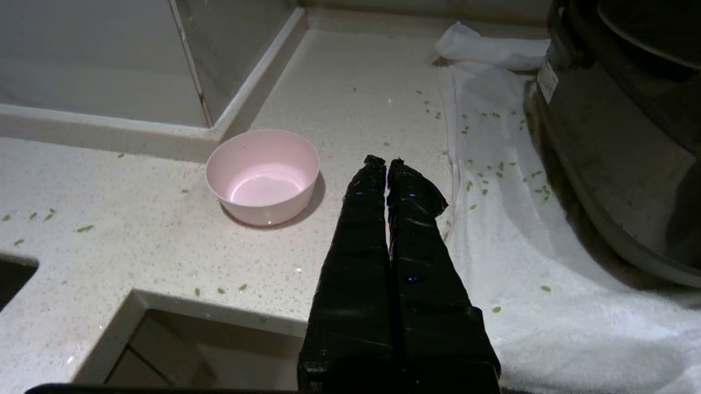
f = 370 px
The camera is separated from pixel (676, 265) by 30.4 cm.
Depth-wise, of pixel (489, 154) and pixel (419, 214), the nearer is pixel (419, 214).
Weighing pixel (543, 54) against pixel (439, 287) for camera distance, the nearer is pixel (439, 287).
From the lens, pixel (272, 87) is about 57.0 cm away.
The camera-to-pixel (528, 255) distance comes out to 37.3 cm.
